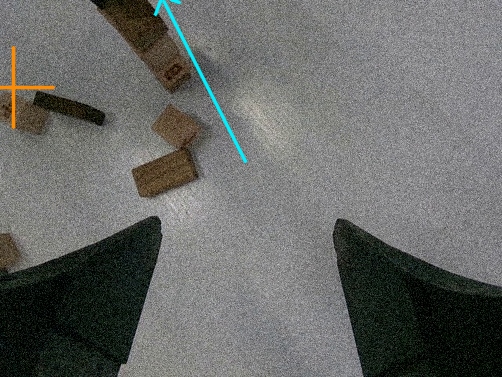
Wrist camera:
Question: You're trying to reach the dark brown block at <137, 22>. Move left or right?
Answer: Left

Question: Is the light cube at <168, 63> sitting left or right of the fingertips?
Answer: Left

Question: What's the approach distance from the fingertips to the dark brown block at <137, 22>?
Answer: Around 16 cm

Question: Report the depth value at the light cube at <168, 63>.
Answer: Around 27 cm

